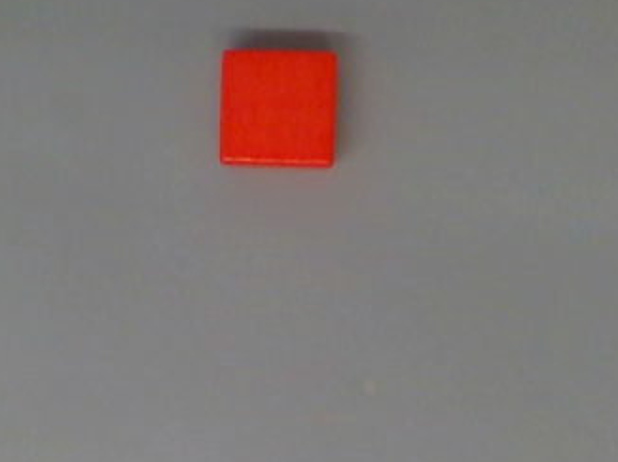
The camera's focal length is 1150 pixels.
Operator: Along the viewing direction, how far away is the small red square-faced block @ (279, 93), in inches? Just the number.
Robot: 17.5
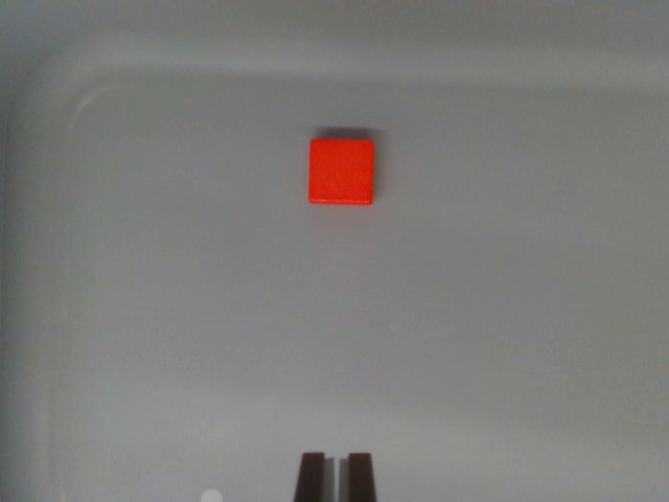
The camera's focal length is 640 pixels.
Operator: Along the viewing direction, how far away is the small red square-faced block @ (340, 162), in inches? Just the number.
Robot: 17.3
